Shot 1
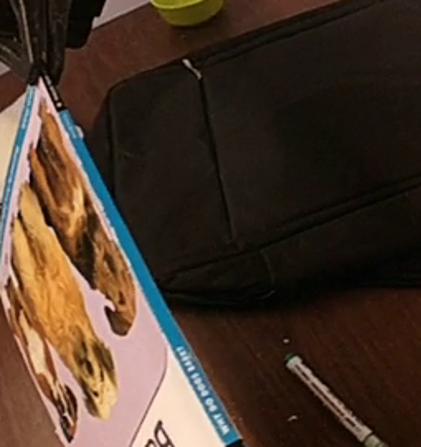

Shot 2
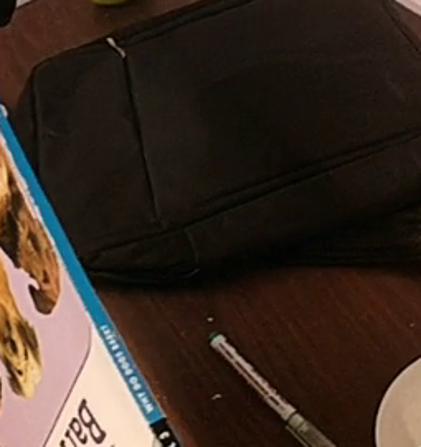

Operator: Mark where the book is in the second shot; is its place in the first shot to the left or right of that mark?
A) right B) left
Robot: A)
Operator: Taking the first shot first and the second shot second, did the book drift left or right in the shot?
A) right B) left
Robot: B)
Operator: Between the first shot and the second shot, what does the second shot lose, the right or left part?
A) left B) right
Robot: A)
